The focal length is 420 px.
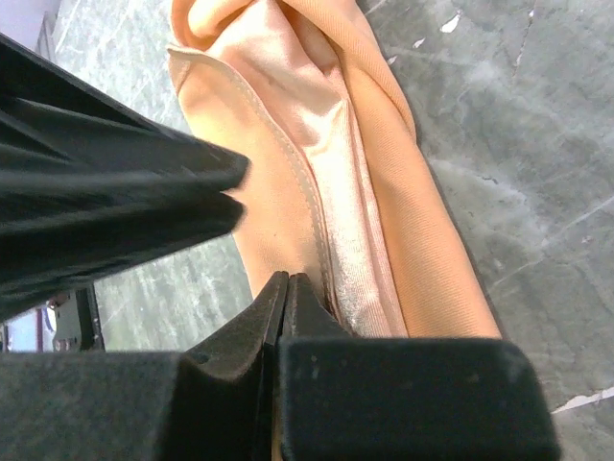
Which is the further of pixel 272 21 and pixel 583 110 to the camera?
pixel 272 21

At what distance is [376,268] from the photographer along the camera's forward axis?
12.5 centimetres

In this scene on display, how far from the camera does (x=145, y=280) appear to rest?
0.27 metres

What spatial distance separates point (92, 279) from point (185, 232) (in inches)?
0.94

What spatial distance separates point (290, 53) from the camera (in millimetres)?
139

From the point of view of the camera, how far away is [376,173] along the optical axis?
0.415 feet

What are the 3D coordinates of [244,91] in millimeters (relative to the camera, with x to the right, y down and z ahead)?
(-22, -49, 147)

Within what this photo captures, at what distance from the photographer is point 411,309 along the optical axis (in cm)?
12.1

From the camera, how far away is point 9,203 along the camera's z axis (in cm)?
7.7

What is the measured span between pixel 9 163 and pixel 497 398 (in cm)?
9.7

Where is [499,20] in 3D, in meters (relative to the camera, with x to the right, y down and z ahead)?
(0.051, -0.056, 0.110)

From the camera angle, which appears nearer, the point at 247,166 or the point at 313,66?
the point at 247,166

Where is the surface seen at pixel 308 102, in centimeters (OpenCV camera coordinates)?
(0.1, -4.3, 13.9)

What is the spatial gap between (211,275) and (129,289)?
11.2cm

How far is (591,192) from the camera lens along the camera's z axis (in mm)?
94

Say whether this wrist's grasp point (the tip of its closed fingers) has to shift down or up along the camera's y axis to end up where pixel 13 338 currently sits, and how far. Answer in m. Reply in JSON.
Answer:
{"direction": "down", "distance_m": 0.134}

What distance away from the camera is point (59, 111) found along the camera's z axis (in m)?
0.11

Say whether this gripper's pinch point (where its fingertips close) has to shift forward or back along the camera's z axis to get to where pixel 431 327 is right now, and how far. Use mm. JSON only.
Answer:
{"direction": "back", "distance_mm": 32}

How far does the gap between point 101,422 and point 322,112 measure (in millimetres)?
120

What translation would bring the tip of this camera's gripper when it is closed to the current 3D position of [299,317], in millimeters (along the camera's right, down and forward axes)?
(4, 2, -51)

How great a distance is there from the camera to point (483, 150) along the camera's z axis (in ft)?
0.37

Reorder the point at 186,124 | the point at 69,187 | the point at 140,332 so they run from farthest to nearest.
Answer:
1. the point at 140,332
2. the point at 186,124
3. the point at 69,187

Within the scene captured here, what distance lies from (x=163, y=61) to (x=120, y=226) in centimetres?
19.6

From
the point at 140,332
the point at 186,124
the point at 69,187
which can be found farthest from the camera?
the point at 140,332

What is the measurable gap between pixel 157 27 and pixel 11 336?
1.806 feet

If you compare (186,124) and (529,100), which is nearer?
(529,100)

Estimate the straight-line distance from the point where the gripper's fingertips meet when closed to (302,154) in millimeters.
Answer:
45
